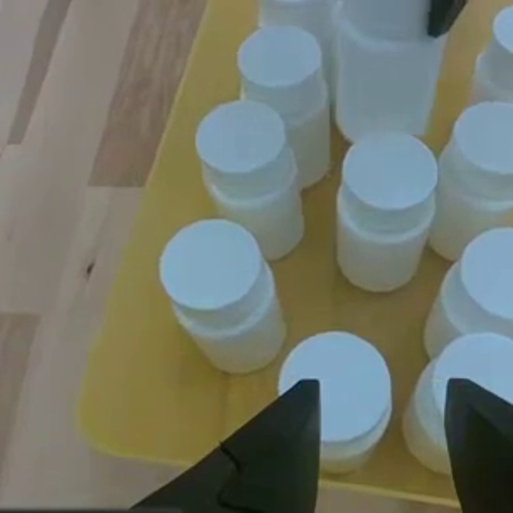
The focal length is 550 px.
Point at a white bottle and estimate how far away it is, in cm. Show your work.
Pixel: (216, 275)
Endpoints: (175, 317), (272, 276)
Apparent size = √((272 − 175)² + (317 − 276)²) = 105 px
True size ≈ 3.7 cm
Distance = focal length × true size ÷ apparent size = 550 × 3.7 ÷ 105 = 19.4 cm
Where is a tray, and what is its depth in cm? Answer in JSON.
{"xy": [140, 414], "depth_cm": 20.4}
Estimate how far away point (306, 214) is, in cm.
27.9
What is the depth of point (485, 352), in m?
0.176
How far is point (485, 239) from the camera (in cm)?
19.3
